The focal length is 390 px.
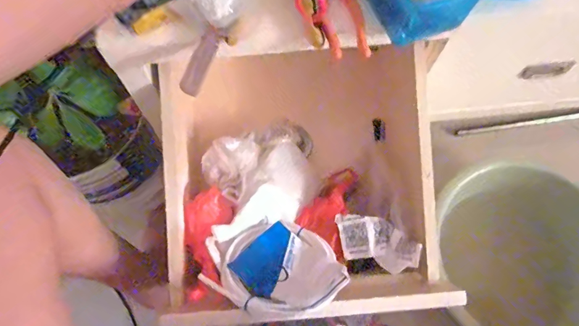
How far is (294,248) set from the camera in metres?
0.527

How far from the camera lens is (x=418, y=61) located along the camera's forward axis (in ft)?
1.921

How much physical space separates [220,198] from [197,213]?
0.123 feet

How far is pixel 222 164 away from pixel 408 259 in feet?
0.959

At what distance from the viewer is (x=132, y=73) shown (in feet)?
1.663

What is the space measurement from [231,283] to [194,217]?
0.378 feet

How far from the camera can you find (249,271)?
1.638 feet

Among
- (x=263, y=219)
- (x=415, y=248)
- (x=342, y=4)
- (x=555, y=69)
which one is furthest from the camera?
(x=555, y=69)

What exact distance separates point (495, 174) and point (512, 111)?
0.120 meters

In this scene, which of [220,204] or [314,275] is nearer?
[314,275]

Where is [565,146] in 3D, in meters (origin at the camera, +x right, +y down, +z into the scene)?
(0.636, -0.038, 0.891)

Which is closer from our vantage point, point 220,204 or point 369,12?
point 369,12

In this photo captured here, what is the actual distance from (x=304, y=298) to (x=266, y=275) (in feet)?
0.196

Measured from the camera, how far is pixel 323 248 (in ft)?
1.712

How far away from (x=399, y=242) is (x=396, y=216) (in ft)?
0.127

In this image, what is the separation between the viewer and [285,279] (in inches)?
19.29

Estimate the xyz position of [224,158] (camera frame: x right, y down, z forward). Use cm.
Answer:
(-9.5, -0.6, 57.6)

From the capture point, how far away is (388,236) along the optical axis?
53.8 cm

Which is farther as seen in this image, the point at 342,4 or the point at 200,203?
the point at 200,203

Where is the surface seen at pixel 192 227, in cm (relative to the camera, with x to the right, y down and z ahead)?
(-13.7, 9.2, 55.0)

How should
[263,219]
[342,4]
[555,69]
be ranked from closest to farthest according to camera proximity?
1. [342,4]
2. [263,219]
3. [555,69]

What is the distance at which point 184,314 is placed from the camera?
483mm

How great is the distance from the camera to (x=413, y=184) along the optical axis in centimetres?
54.5
